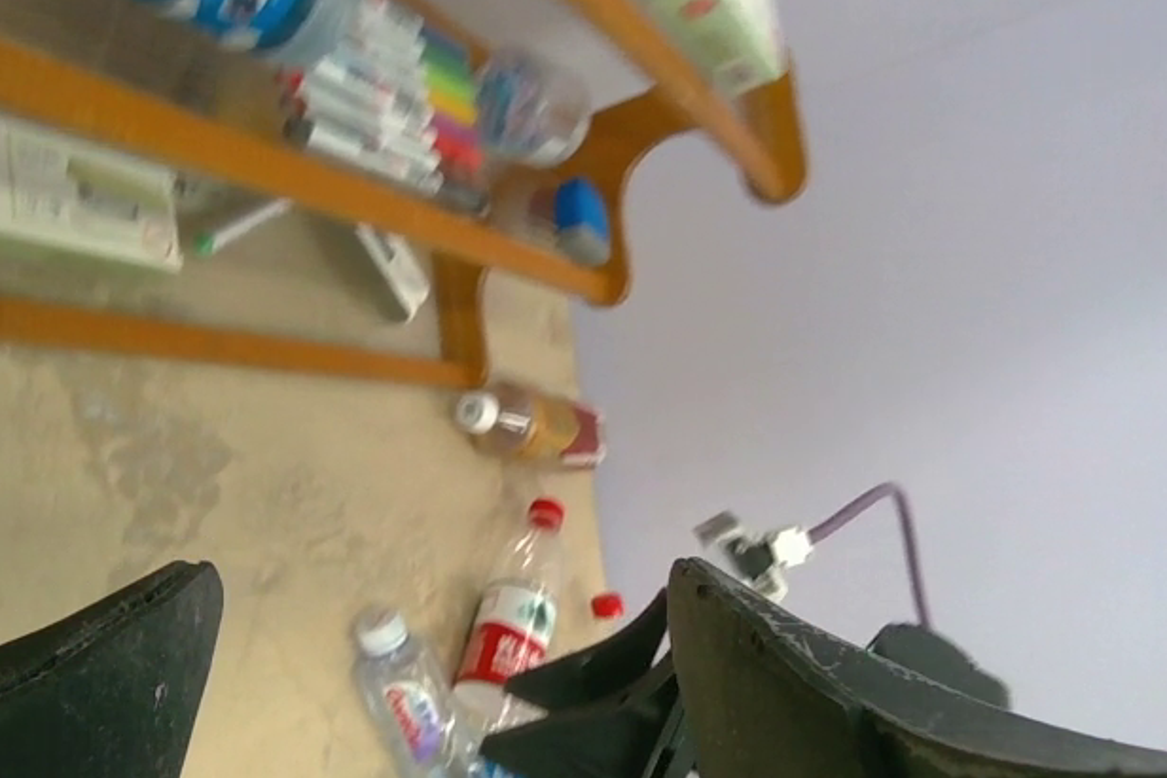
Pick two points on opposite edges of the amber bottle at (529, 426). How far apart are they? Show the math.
Actual size ≈ 6.6 cm
Endpoints: (519, 463), (540, 390)
Size in the image = √((540 - 519)² + (463 - 390)²) = 76 px
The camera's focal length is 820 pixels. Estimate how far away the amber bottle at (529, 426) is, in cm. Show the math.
Depth = focal length × actual size / size in the image = 820 × 6.6 / 76 = 71.2 cm
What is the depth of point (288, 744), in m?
0.507
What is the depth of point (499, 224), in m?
0.494
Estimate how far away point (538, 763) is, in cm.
40.1
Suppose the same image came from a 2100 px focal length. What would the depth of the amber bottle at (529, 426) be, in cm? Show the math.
Depth = focal length × actual size / size in the image = 2100 × 6.6 / 76 = 182.4 cm
